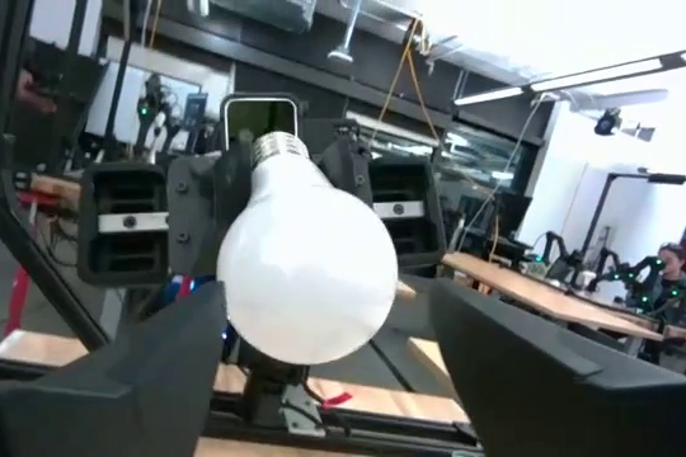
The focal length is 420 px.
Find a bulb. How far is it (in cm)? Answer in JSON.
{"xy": [308, 258], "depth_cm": 11.6}
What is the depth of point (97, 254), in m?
0.199
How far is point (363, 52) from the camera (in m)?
4.529
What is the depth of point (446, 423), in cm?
64.6
